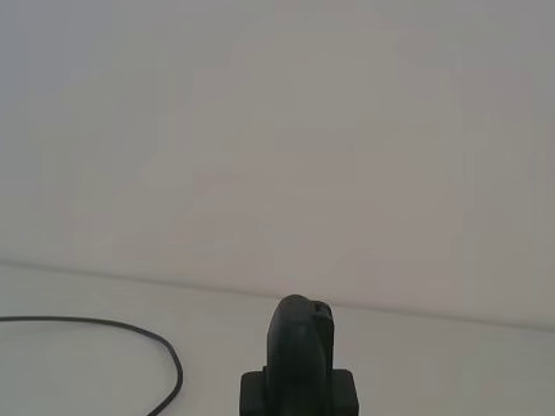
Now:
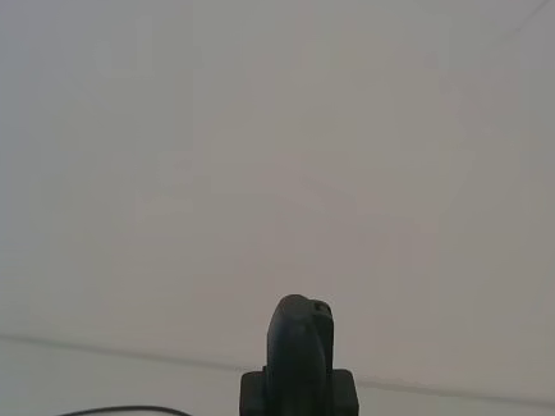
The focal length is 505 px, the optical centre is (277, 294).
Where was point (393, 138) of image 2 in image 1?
[372, 28]
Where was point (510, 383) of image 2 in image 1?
[472, 297]
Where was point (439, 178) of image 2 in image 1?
[417, 75]
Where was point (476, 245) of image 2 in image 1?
[450, 150]
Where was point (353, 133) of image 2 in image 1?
[330, 20]
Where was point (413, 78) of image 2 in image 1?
out of view
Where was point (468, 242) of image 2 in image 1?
[442, 147]
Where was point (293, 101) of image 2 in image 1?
out of view
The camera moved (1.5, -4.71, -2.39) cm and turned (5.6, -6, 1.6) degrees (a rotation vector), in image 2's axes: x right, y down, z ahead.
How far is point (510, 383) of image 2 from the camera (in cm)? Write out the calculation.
In image 1: (472, 297)
Lens distortion: small
With the camera's turn undone = (472, 297) rotated by (-5.6, 6, -1.6) degrees = (537, 341)
Shift in y = 341 − 383 = -42 px
Pixels from centre = 341 − 294 = 47 px
Depth = (focal length × move down − pixels from centre × move ahead) / shift = (505 × (-4.71) − 47 × (-2.39)) / (-42) = (-2378.55 − (-112.33)) / (-42) = -2266.22 / (-42) = 54.0 cm
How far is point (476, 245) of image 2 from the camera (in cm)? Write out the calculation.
In image 1: (450, 150)
Lens distortion: small
With the camera's turn undone = (450, 150) rotated by (-5.6, 6, -1.6) degrees = (503, 192)
Shift in y = 192 − 245 = -53 px
Pixels from centre = 192 − 294 = -102 px
Depth = (focal length × move down − pixels from centre × move ahead) / shift = (505 × (-4.71) − (-102) × (-2.39)) / (-53) = (-2378.55 − 243.78) / (-53) = -2622.33 / (-53) = 49.5 cm
